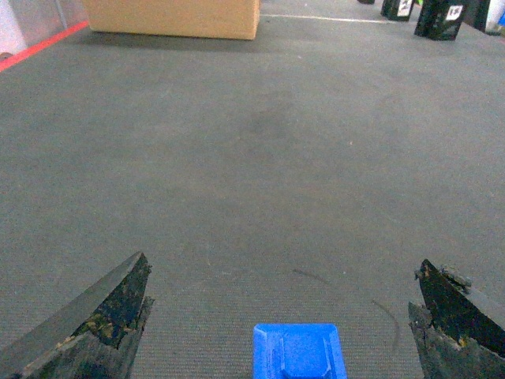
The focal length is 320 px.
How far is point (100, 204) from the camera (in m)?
0.345
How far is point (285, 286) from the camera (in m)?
0.274
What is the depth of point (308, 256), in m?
0.300
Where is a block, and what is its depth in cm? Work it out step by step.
Location: (299, 351)
Opposite edges: (252, 350), (341, 350)
Size in the image = 341 - 252 = 89 px
Actual size ≈ 4.3 cm
Distance from the camera = focal length × actual size / size in the image = 320 × 4.3 / 89 = 15.5 cm
